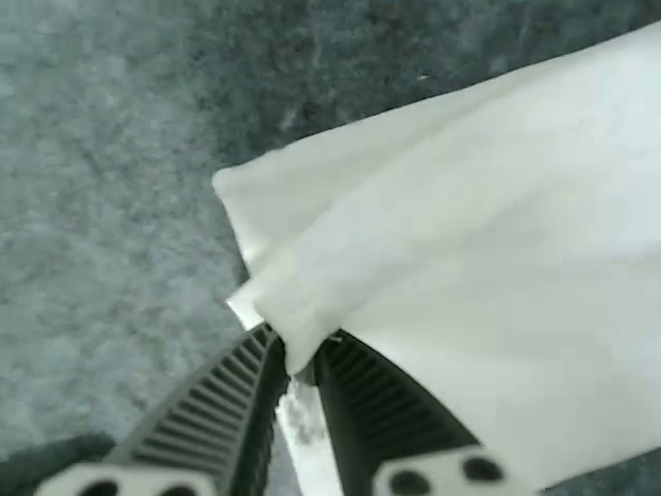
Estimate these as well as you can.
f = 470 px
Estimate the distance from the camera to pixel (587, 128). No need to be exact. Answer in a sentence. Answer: I'd say 129 millimeters.
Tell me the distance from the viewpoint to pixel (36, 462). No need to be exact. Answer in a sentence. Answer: Pixel (36, 462) sits about 179 millimeters away.
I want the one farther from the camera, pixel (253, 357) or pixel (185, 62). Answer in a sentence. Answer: That would be pixel (185, 62).
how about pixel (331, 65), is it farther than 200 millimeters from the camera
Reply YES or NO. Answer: NO.
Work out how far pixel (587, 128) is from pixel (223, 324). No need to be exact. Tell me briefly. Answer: Roughly 126 millimeters in a straight line.
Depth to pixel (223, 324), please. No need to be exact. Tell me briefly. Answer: Around 159 millimeters.
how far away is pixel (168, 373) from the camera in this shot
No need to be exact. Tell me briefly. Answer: Looks like 165 millimeters.
